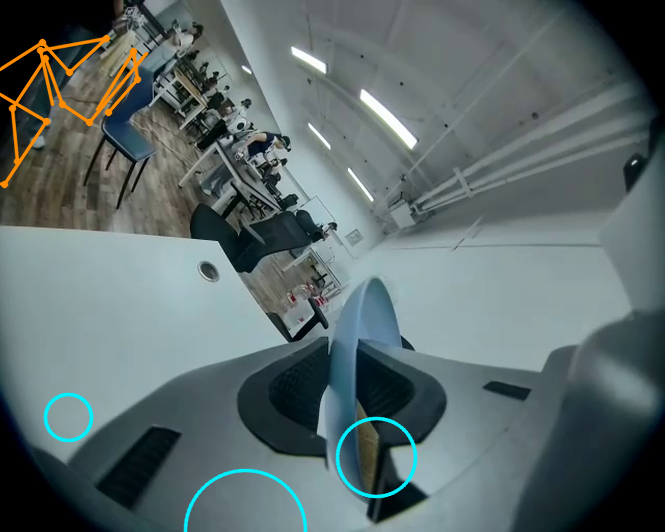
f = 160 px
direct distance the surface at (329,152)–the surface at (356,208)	2.19 metres
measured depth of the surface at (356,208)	4.97 metres
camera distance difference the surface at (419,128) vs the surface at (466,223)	0.35 metres
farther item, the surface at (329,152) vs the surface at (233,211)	The surface at (329,152)
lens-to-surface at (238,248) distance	1.01 metres
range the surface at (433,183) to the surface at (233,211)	3.93 metres
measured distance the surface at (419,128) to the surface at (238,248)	3.40 metres
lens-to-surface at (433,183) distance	2.73 metres
